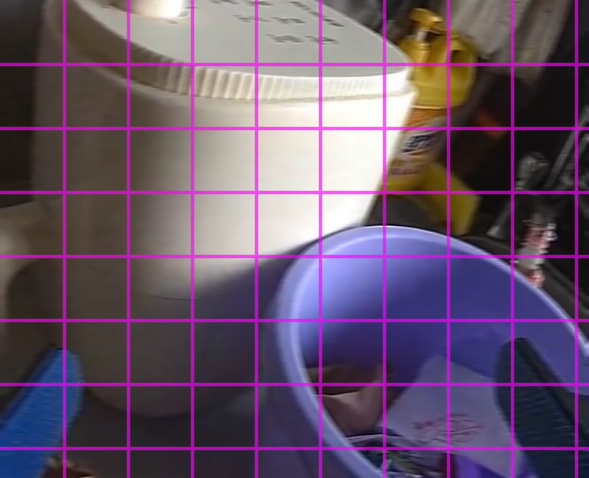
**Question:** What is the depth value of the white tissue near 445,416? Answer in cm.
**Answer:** About 30.8cm.

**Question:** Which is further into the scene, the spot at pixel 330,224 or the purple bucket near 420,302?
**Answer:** The purple bucket near 420,302.

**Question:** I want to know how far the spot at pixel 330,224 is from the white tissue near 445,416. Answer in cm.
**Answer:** About 14.6cm.

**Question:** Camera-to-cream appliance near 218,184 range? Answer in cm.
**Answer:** About 22.1cm.

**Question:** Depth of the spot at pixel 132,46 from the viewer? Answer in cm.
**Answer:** About 19.2cm.

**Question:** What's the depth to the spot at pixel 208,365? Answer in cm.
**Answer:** About 30.5cm.

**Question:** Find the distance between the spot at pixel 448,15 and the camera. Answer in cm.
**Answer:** About 52.7cm.

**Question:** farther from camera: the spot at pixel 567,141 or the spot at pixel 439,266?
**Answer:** The spot at pixel 567,141.

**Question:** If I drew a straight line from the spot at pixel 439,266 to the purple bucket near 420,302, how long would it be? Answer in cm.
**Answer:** About 2.9cm.

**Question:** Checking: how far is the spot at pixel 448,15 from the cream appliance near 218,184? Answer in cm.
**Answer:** About 43.3cm.

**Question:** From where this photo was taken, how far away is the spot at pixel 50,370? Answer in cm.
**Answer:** About 9.6cm.

